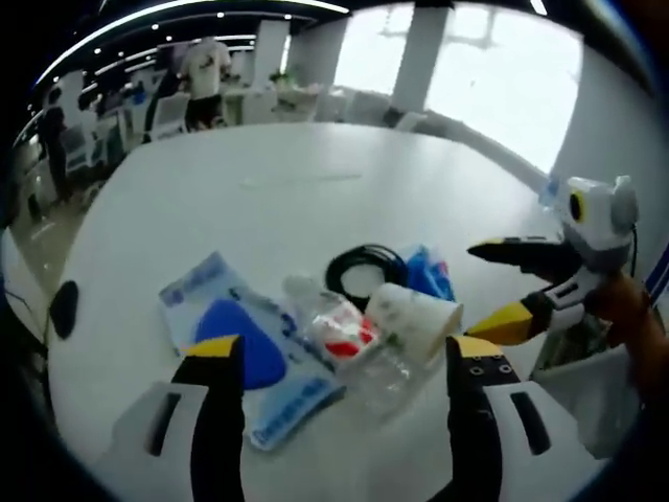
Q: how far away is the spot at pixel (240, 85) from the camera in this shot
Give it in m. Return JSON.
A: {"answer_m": 3.680}
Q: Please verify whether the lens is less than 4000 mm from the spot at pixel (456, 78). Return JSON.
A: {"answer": true}
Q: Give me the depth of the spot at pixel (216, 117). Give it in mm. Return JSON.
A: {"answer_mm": 1942}
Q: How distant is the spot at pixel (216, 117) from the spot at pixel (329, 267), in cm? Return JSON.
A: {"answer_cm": 264.7}
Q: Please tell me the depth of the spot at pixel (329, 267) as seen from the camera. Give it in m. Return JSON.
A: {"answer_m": 0.299}
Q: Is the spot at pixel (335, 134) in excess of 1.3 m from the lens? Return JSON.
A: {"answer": false}
